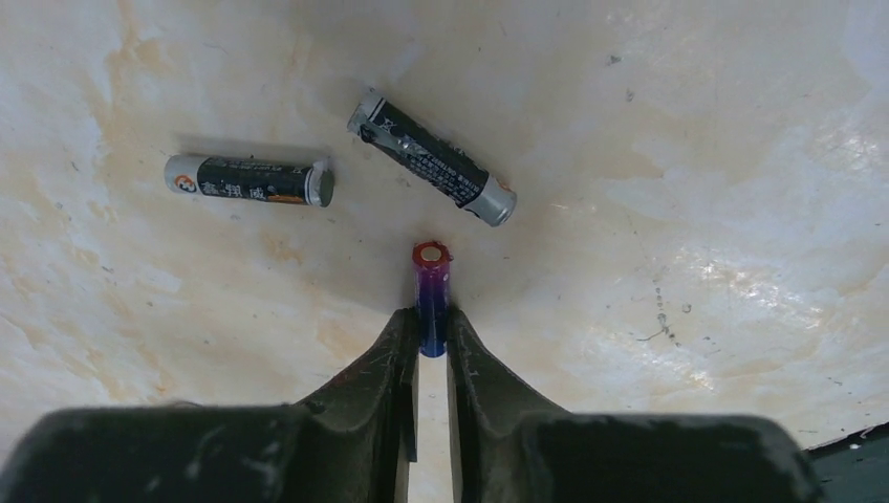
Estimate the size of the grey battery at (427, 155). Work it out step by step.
Actual size ≈ 4.2 cm
Opposite edges: (358, 107), (511, 214)
Apparent size = sqrt((511 - 358)^2 + (214 - 107)^2) = 187 px
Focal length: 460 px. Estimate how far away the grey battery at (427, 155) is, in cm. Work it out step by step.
Distance from the camera = focal length * actual size / apparent size = 460 * 4.2 / 187 = 10.3 cm
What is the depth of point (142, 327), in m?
0.185
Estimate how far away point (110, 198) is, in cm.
13.6
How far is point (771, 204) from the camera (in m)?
0.104
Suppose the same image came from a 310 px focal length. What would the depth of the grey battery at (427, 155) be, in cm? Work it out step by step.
Distance from the camera = focal length * actual size / apparent size = 310 * 4.2 / 187 = 7.0 cm
